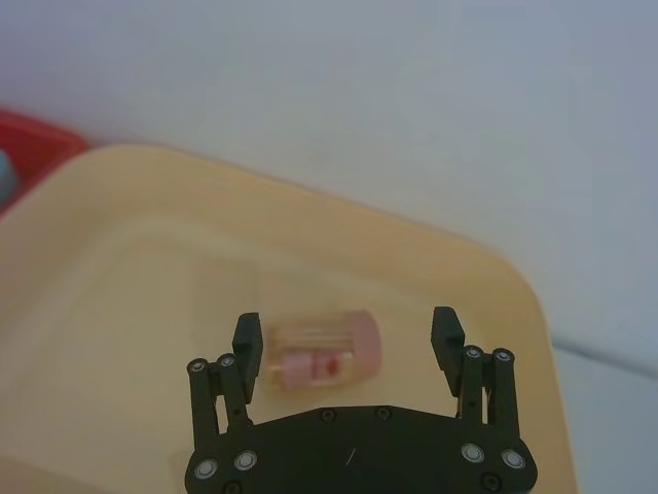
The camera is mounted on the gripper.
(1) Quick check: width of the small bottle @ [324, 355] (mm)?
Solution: ~49 mm
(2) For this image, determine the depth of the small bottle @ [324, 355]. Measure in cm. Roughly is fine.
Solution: ~28 cm
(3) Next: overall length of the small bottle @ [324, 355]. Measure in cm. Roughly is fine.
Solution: ~8 cm
